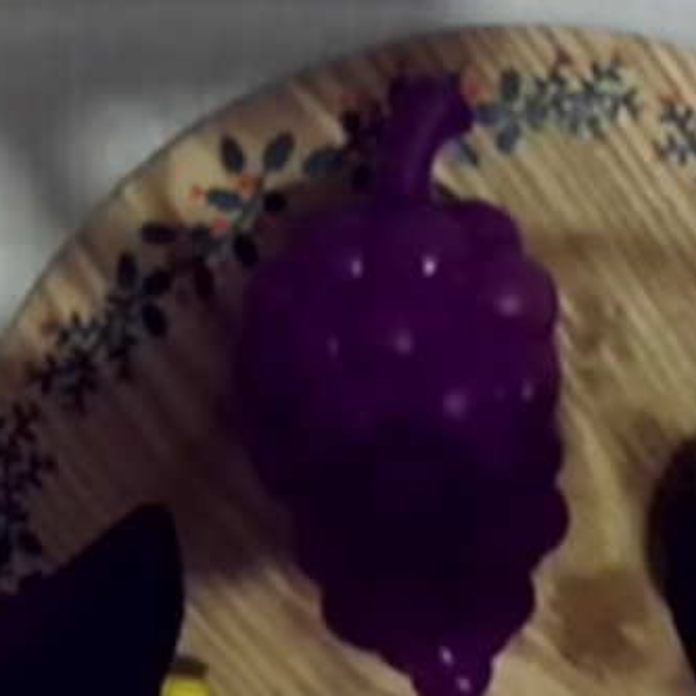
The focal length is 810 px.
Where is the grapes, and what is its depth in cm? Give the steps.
Position in the image: (408, 431)
Edge pixels: (242, 401), (559, 389)
Size in pixels = sqrt((559 - 242)**2 + (401 - 389)**2) = 317 px
Physical size ~ 6.2 cm
Distance from the camera = focal length * physical size / size in pixels = 810 * 6.2 / 317 = 15.8 cm
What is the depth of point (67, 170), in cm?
17.8
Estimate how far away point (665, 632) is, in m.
0.220
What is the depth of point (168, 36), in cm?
17.7
